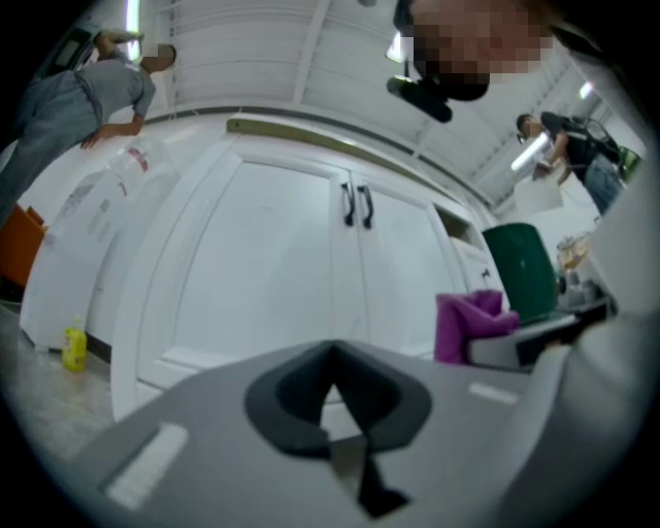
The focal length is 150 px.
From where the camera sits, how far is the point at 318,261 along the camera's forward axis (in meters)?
0.222

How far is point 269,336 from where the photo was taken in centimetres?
16.1

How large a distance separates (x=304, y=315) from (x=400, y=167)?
1.712 ft

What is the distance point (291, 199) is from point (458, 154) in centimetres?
353.7

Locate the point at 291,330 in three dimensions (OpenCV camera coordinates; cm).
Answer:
(-4.8, 7.8, 17.2)

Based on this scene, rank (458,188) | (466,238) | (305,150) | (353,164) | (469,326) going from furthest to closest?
1. (458,188)
2. (466,238)
3. (353,164)
4. (305,150)
5. (469,326)

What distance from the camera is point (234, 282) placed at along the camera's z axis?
0.173m

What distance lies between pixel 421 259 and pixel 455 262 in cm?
13.3

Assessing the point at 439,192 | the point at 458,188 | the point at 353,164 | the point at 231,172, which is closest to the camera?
the point at 231,172

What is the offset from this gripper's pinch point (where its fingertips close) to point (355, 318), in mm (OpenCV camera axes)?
(24, 20, 93)

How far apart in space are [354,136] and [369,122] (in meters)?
0.374

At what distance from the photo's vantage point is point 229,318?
0.154m

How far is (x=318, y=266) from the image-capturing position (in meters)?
0.218

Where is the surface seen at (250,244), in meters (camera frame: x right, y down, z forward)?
(-0.114, -0.027, 0.200)

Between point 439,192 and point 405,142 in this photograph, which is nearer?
point 439,192

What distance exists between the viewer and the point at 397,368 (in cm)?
6.6

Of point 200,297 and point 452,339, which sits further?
point 200,297

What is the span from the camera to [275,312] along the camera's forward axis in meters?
0.175

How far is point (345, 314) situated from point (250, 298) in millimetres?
124

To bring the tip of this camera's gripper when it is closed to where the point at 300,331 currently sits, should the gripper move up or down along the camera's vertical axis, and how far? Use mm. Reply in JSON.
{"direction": "down", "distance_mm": 27}

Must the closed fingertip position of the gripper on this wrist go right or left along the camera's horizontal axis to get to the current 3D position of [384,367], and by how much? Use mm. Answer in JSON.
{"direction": "right", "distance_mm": 18}

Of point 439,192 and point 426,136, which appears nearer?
point 439,192

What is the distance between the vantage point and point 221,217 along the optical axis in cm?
20.1

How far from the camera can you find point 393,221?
0.324m

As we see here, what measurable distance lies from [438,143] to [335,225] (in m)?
3.159

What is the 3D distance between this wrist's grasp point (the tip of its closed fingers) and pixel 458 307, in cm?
10.3

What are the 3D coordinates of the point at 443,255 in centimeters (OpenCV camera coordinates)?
(28.0, -2.3, 33.9)
